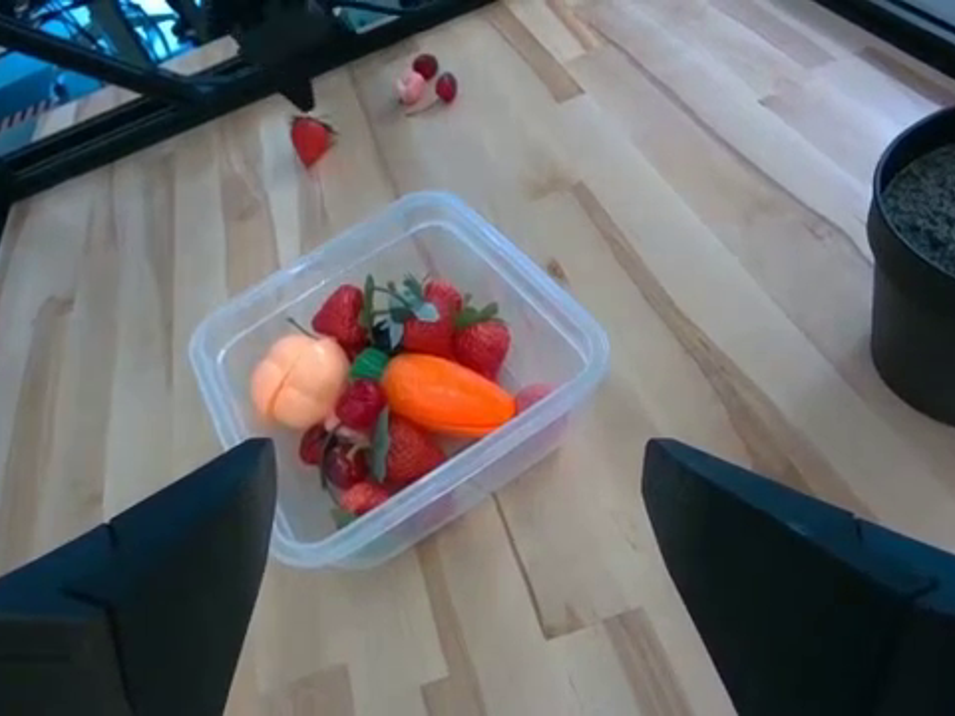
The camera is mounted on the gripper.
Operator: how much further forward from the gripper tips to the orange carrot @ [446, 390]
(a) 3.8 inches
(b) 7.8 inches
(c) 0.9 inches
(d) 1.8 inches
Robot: (b) 7.8 inches
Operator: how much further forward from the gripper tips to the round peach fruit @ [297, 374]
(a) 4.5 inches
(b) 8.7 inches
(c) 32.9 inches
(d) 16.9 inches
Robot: (b) 8.7 inches
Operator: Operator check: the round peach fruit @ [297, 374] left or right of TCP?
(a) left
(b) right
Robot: (a) left
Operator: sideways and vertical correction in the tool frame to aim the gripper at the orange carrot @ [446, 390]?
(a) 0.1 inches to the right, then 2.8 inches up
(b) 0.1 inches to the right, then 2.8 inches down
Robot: (b) 0.1 inches to the right, then 2.8 inches down
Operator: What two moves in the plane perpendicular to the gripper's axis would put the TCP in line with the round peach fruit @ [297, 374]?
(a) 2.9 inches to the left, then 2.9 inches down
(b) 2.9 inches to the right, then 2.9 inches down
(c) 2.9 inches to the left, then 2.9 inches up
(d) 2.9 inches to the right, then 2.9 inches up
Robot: (a) 2.9 inches to the left, then 2.9 inches down
